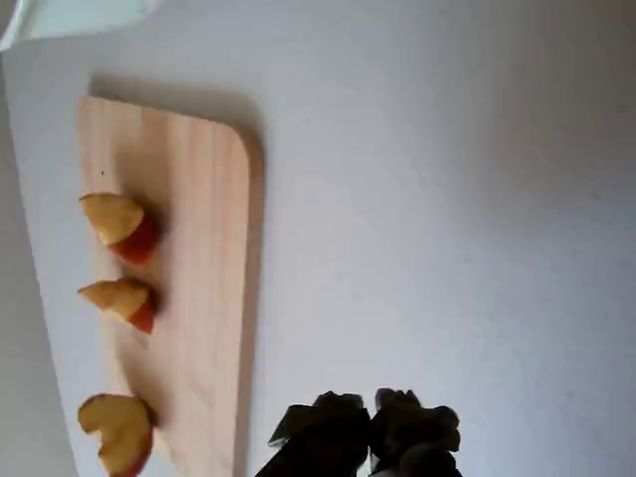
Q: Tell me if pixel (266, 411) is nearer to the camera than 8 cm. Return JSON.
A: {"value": false}
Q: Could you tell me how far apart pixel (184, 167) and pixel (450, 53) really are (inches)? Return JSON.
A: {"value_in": 4.8}
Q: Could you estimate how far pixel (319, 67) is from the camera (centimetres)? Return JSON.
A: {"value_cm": 12.1}
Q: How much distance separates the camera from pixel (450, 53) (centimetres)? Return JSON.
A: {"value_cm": 9.6}
